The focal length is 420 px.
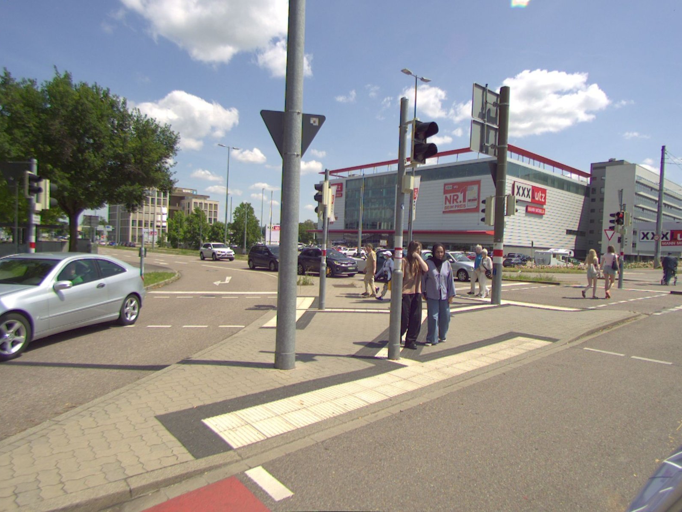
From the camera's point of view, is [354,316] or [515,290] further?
[515,290]

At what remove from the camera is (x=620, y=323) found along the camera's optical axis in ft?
29.9

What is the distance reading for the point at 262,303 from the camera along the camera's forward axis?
11649 millimetres

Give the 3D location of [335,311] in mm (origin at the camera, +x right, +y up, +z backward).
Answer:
(-130, -1292, -10206)

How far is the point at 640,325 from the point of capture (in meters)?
8.75

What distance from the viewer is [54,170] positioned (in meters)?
21.7

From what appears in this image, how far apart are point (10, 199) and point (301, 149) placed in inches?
2501

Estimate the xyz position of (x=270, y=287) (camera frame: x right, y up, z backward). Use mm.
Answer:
(-2652, -1148, -15989)

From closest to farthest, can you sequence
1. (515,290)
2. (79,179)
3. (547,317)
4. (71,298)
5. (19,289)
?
(19,289), (71,298), (547,317), (515,290), (79,179)

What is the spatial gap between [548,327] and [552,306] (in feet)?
14.1

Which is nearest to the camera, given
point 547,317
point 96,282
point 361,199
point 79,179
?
point 96,282

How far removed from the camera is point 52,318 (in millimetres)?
6393

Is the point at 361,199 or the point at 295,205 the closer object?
the point at 295,205

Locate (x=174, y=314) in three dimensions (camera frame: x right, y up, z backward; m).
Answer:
(-3.83, -1.29, -9.73)

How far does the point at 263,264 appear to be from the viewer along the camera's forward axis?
1083 inches

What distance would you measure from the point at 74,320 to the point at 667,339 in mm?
10006

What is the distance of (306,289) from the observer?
14.7 meters

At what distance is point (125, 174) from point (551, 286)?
76.5ft

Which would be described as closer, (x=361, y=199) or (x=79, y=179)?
(x=79, y=179)

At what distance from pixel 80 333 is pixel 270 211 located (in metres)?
67.6

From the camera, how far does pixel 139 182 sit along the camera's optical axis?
81.3ft

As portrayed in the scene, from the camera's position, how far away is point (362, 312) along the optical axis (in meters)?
10.3

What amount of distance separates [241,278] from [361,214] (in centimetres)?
4765
